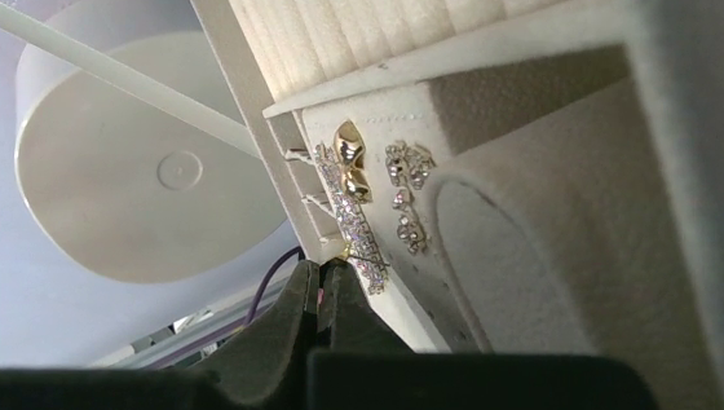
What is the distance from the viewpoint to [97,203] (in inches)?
17.80

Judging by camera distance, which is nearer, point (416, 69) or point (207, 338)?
point (416, 69)

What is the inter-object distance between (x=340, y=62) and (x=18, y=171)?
0.370 meters

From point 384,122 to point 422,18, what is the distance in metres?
0.026

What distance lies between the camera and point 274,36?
0.202 metres

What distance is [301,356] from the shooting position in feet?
0.276

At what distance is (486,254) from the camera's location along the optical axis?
65mm

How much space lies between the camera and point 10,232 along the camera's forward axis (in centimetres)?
66.7

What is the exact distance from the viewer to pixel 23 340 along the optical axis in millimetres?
773

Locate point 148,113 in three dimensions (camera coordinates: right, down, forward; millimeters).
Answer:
(-167, -72, 434)

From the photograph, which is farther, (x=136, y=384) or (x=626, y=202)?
(x=626, y=202)

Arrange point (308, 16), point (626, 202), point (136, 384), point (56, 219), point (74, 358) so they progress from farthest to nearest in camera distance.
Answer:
point (74, 358), point (56, 219), point (308, 16), point (626, 202), point (136, 384)

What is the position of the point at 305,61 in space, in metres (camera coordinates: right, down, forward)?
(-0.017, -0.043, 0.168)

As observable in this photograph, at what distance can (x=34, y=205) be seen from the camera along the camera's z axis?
42.9 cm

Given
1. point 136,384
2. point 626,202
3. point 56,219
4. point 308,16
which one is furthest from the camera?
point 56,219

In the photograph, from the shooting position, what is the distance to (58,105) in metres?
0.402

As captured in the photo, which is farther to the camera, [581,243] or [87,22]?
[87,22]

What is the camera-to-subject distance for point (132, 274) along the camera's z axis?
497 mm

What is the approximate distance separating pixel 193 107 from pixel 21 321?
0.682 meters

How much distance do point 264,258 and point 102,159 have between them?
45.8cm

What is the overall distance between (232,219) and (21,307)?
421 mm

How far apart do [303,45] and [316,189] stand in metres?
0.090

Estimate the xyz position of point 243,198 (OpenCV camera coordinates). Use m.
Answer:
(-0.108, -0.006, 0.512)
